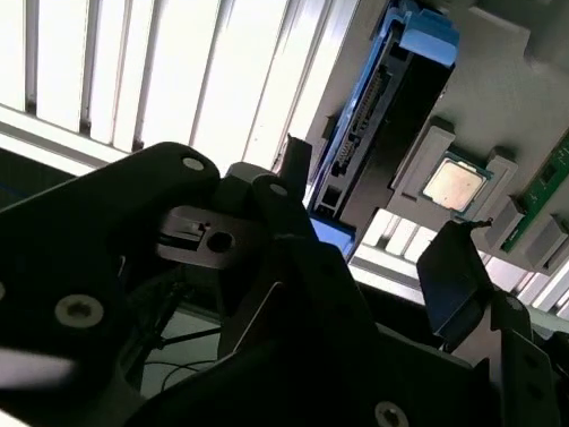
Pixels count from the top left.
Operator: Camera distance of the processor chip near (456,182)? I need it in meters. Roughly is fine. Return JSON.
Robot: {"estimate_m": 0.30}
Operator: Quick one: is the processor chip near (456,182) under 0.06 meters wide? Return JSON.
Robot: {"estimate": true}
